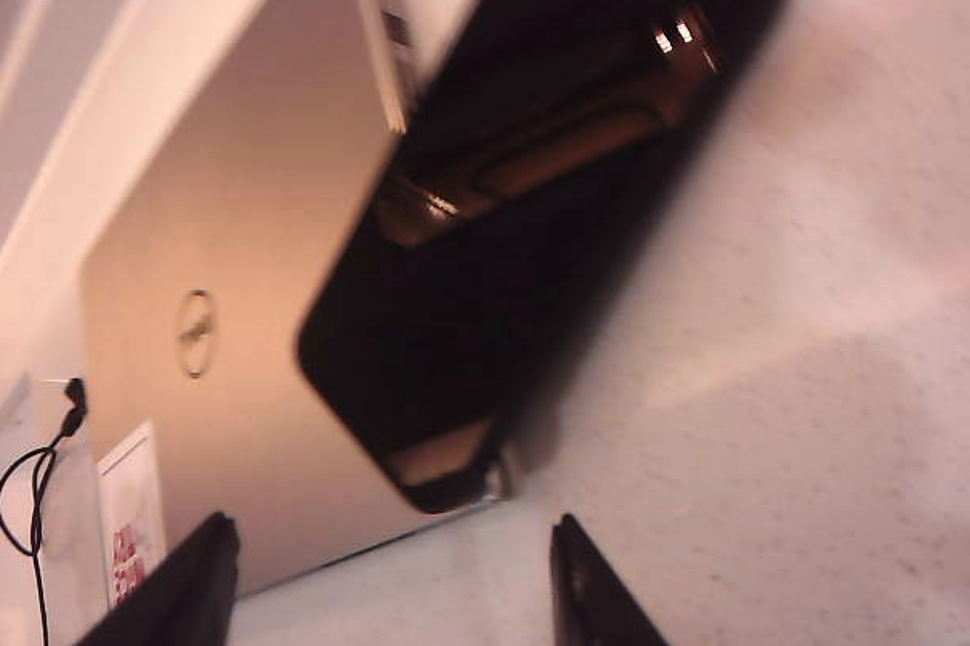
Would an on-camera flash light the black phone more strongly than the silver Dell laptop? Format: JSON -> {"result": "yes"}
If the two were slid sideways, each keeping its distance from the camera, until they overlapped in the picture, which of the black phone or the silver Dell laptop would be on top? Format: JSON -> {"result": "the black phone"}
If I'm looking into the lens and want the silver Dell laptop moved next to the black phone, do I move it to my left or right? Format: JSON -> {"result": "left"}
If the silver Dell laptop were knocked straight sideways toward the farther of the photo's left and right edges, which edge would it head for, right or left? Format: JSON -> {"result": "right"}
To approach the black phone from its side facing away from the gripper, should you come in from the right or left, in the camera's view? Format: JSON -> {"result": "right"}
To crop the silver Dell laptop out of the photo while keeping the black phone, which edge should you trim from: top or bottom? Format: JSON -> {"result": "bottom"}
